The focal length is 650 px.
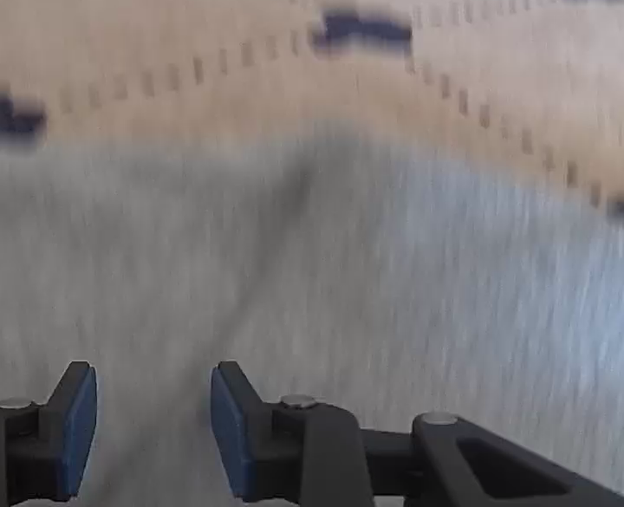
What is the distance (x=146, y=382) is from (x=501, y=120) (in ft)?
0.650

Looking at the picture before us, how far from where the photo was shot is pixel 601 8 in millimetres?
382

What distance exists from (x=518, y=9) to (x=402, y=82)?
0.136 metres

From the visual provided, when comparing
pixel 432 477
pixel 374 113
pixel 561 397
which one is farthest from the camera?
pixel 374 113

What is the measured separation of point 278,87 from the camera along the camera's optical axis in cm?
27.4

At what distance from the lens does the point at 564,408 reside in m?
0.169

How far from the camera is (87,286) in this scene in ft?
0.517

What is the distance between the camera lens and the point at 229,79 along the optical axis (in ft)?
0.902

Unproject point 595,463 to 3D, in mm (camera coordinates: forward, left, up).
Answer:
(161, -82, -57)

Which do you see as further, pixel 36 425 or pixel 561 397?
pixel 561 397

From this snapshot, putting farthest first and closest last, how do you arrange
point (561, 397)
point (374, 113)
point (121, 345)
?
point (374, 113), point (561, 397), point (121, 345)

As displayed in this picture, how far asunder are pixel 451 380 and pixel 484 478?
70 mm

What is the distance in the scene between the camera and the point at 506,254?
18.1 cm

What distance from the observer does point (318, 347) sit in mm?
154

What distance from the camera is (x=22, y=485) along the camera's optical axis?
3.18 inches

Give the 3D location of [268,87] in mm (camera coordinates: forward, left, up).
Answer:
(274, 18, 72)

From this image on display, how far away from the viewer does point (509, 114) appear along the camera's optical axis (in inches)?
10.90

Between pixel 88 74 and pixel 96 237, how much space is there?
0.138 metres

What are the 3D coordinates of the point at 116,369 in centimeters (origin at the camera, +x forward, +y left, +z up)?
(14.5, 4.5, -2.8)

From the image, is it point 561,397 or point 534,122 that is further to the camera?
point 534,122

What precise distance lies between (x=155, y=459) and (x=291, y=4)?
0.273 meters

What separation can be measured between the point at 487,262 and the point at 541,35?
0.223m

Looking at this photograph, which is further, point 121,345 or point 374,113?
point 374,113
